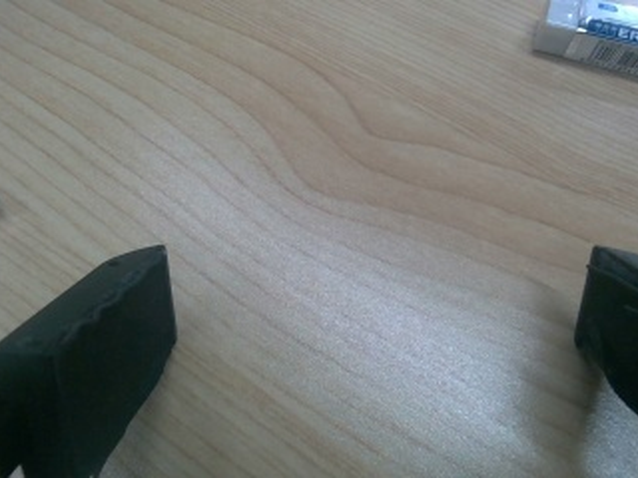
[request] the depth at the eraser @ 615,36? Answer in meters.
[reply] 0.124
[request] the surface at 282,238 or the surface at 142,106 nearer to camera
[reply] surface at 282,238
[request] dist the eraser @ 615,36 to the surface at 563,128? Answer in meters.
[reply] 0.033
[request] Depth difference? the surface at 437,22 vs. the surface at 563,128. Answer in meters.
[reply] 0.022
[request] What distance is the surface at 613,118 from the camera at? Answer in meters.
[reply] 0.123
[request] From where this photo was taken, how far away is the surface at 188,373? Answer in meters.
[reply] 0.095
